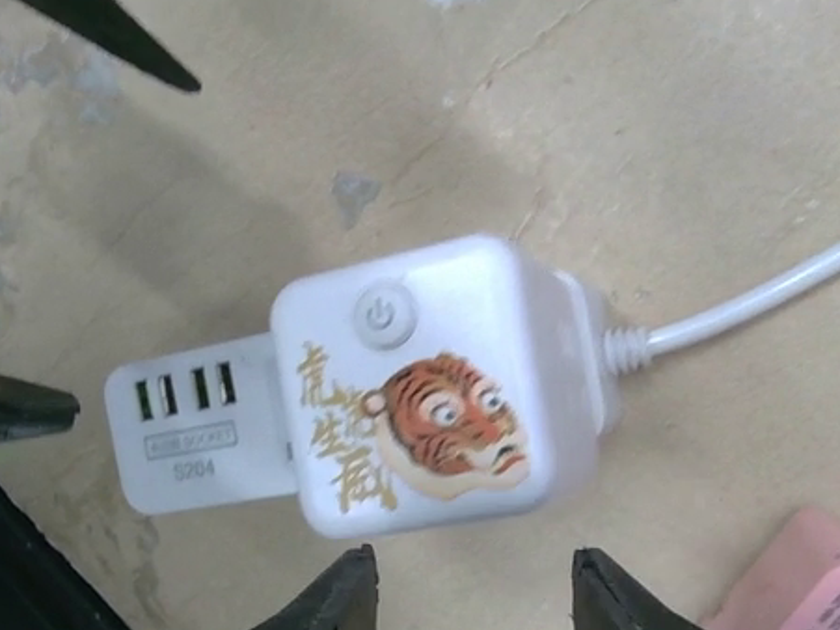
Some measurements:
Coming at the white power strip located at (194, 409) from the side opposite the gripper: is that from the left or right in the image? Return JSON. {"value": "left"}
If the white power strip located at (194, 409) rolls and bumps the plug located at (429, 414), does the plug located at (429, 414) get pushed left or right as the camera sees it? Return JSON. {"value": "right"}
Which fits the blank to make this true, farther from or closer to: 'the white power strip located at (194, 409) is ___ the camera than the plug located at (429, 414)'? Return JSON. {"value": "farther from"}
